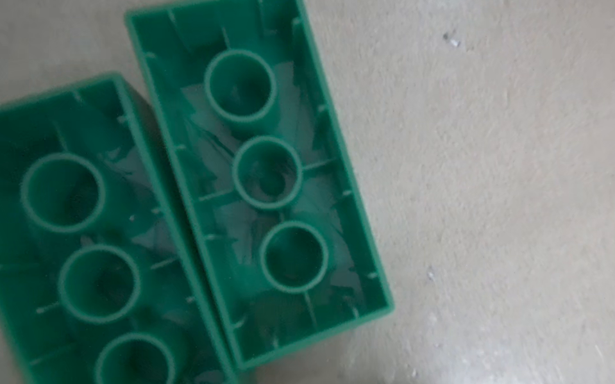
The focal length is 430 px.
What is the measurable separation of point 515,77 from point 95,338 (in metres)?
0.115

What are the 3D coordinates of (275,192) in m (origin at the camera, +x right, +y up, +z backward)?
(-0.006, 0.000, -0.094)

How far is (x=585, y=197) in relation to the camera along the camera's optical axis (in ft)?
0.361

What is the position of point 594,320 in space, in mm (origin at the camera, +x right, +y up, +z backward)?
(81, -34, -106)

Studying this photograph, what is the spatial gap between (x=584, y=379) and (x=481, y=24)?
9.7cm

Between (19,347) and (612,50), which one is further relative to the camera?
(612,50)

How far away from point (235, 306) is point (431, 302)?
0.050 metres

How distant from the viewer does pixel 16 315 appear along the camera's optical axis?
0.083 m

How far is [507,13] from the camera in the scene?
0.379 ft

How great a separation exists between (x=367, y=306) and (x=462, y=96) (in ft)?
0.197

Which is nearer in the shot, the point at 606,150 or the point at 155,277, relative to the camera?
the point at 155,277

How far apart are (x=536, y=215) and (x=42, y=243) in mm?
113

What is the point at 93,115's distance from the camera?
91 millimetres

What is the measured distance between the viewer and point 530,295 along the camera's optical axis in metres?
0.107

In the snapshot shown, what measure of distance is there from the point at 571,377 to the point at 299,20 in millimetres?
109

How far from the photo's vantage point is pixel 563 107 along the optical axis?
113mm

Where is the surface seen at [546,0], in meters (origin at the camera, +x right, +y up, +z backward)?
(0.067, 0.050, -0.116)

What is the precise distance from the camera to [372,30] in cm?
11.4

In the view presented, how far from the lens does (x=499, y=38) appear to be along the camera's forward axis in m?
0.115

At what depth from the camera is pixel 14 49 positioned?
4.41 inches

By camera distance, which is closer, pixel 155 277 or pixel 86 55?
pixel 155 277
